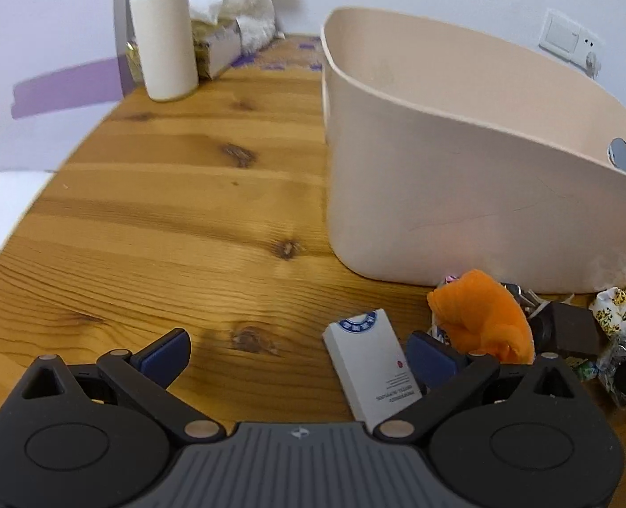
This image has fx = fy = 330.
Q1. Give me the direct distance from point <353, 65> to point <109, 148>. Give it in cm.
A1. 24.8

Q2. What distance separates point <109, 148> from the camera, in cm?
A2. 27.7

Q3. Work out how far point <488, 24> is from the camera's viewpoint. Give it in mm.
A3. 443

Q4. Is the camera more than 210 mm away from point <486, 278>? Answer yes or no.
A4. no

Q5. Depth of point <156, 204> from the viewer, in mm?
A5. 231

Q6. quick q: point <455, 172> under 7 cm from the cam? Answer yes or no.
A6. no

